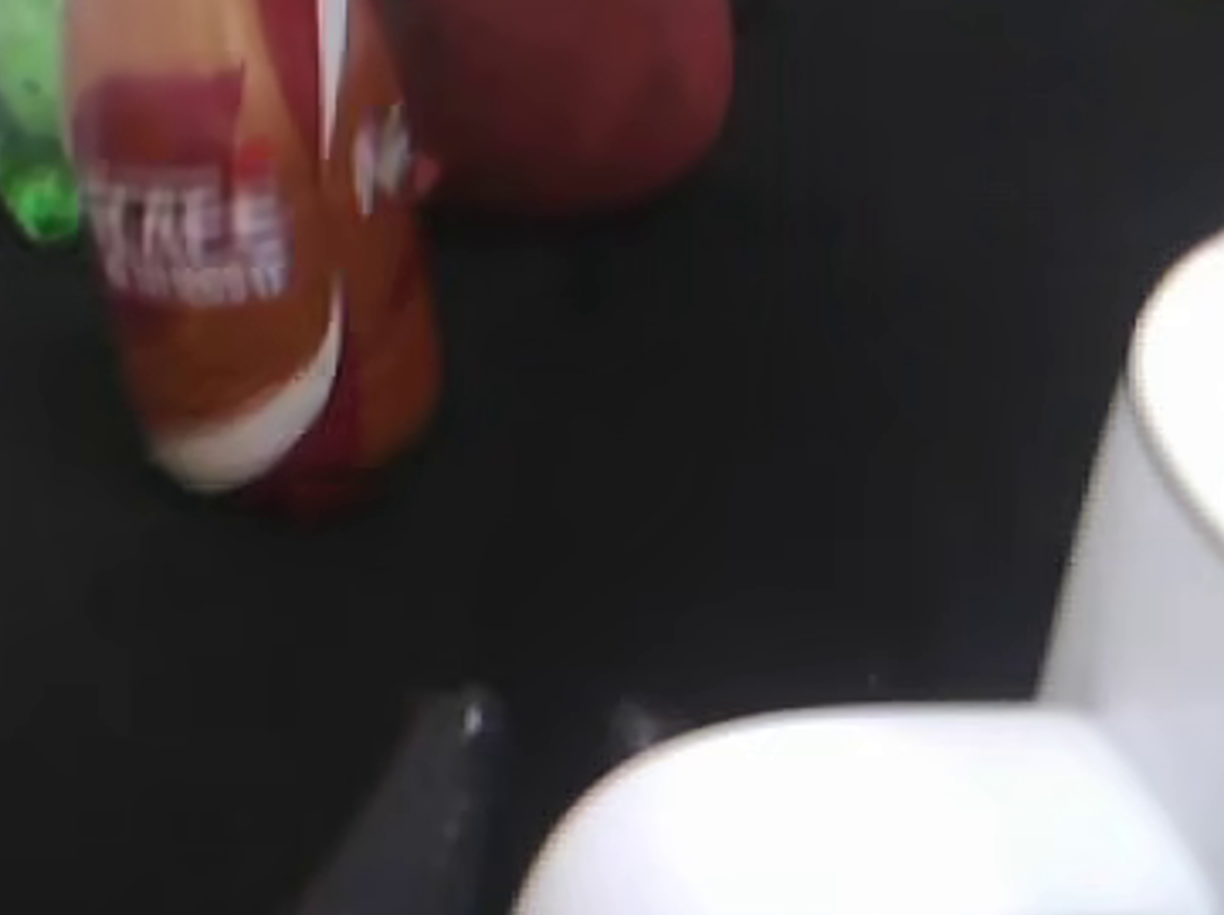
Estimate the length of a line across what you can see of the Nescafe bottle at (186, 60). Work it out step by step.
Real size ≈ 4.9 cm
Edge pixels: (65, 87), (370, 20)
Apparent size = √((370 − 65)² + (87 − 20)²) = 312 px
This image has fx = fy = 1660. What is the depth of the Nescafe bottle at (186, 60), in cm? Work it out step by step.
Depth = focal length × real size / apparent size = 1660 × 4.9 / 312 = 26.1 cm
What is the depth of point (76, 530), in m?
0.29
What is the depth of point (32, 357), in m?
0.34
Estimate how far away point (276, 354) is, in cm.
27.0
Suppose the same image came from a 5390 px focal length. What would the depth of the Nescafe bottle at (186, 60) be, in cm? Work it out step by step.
Depth = focal length × real size / apparent size = 5390 × 4.9 / 312 = 84.7 cm
